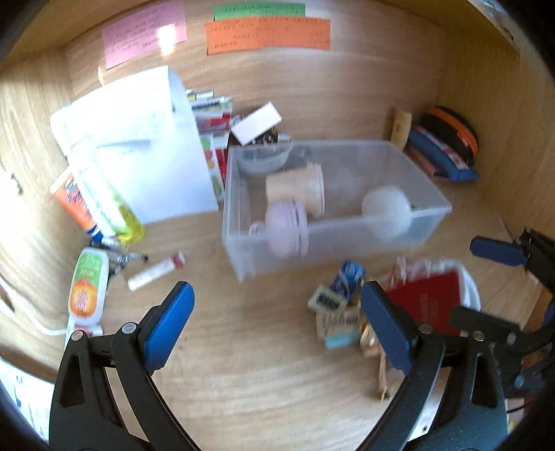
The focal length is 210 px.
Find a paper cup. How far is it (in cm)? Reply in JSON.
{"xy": [295, 191], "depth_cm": 23.9}
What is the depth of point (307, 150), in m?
0.289
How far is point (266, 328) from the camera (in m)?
0.189
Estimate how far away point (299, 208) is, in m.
0.203
